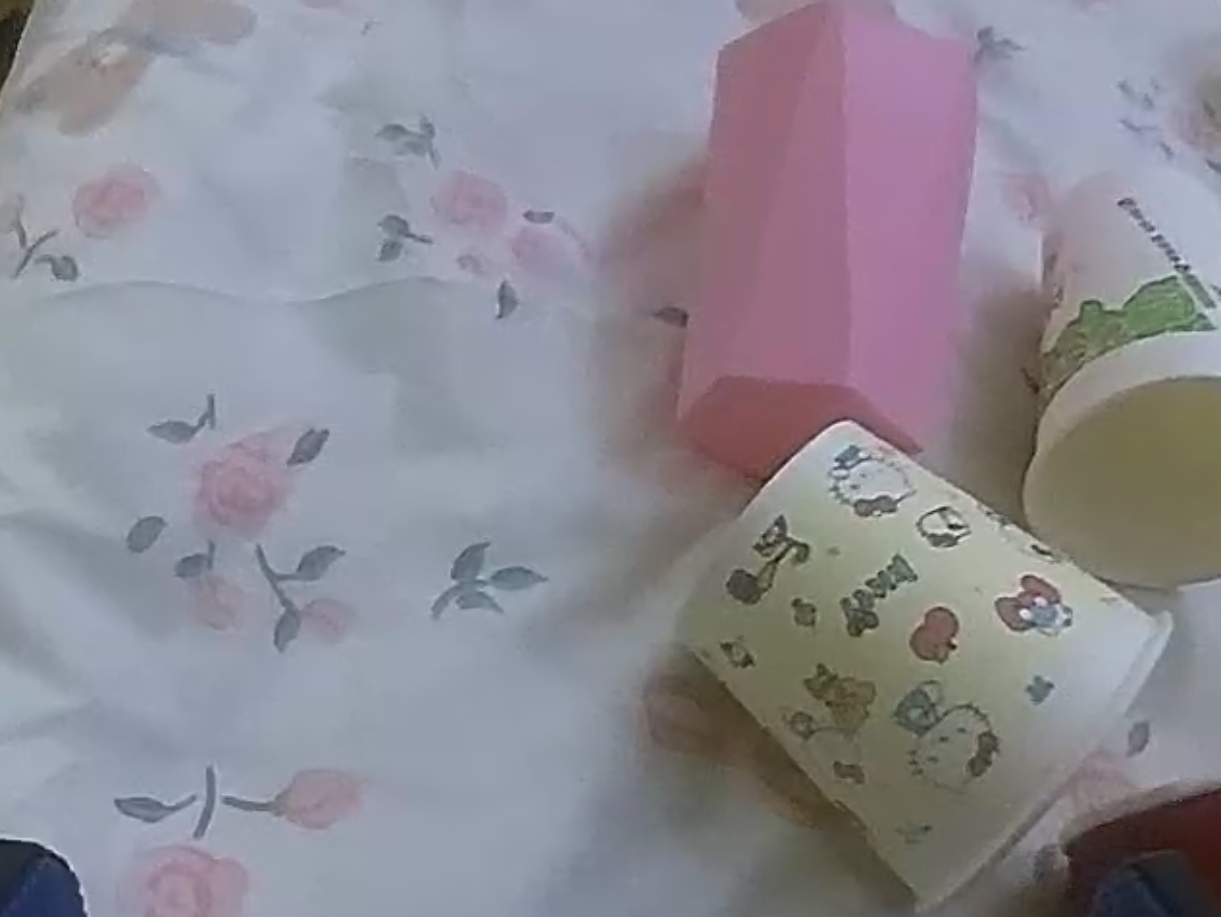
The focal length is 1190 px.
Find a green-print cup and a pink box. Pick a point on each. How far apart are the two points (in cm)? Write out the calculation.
Green-print cup: pixel (1166, 390), depth: about 21.3 cm
Pink box: pixel (829, 245), depth: about 23.0 cm
Difference across the image: about 7.2 cm
Depth difference = 23.0 - 21.3 = 1.7 cm
Straight-line distance = sqrt(difference across the image^2 + depth difference^2) = sqrt(7.2^2 + 1.7^2) = 7.4 cm
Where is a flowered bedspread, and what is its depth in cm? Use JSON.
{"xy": [386, 476], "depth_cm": 24.5}
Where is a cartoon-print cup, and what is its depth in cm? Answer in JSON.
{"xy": [915, 659], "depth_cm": 18.5}
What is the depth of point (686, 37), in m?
0.316
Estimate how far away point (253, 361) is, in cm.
24.6
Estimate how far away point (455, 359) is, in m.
0.258
